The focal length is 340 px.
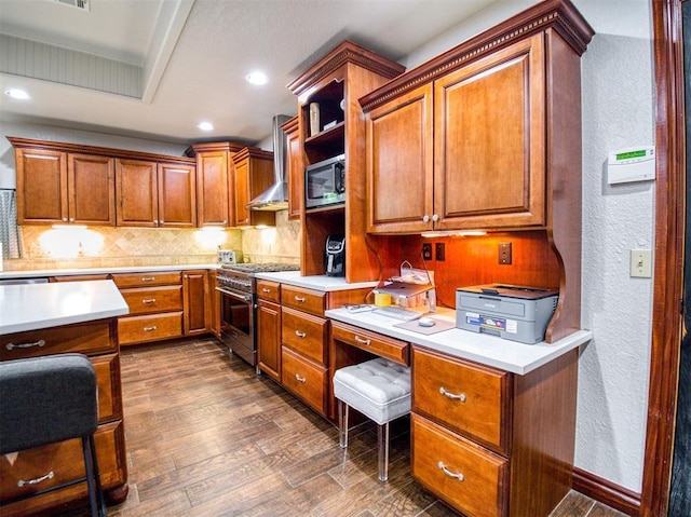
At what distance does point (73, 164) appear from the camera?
3.80 m

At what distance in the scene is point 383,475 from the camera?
1718 mm

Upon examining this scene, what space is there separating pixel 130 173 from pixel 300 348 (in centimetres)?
331

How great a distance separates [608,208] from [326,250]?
1847 mm

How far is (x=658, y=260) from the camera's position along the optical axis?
140 centimetres

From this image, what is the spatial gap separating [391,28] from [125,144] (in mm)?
3807

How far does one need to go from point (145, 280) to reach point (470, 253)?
356cm

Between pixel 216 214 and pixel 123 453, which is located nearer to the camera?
pixel 123 453

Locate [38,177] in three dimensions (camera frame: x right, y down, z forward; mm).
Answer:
(-3308, -872, 3652)

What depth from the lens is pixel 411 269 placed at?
2.36m

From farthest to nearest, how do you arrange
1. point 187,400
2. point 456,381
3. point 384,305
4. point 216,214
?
point 216,214 → point 187,400 → point 384,305 → point 456,381

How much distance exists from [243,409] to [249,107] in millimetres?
2807

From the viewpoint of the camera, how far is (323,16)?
2027 mm

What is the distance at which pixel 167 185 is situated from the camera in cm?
434

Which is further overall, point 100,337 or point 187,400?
point 187,400

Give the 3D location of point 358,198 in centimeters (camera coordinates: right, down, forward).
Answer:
(9, -41, 229)

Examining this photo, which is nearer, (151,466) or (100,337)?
(100,337)

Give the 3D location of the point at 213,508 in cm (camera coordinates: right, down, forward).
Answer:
(-60, 115, 155)

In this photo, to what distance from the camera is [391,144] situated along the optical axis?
2.07 m

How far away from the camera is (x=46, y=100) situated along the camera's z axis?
3189 millimetres

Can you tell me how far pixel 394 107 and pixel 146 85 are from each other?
2315mm

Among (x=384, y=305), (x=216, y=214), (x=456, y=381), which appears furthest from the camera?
(x=216, y=214)

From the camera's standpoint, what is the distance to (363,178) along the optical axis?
2289 mm
